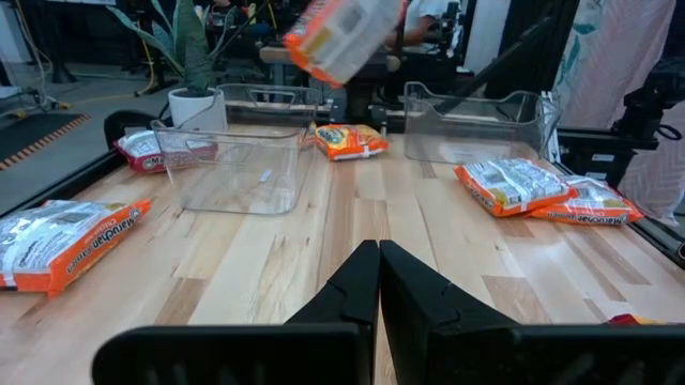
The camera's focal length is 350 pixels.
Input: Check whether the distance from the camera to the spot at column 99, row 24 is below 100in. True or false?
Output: False
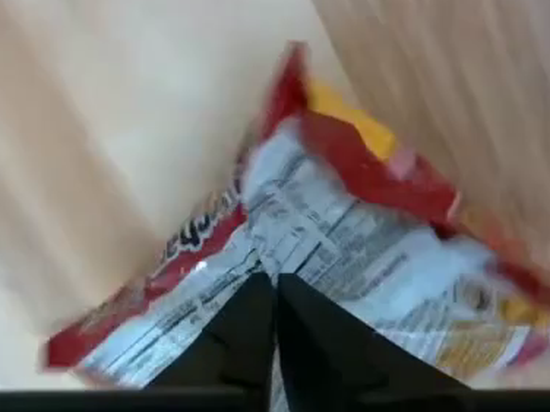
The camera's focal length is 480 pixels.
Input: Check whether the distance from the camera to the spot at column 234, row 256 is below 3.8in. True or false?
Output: False
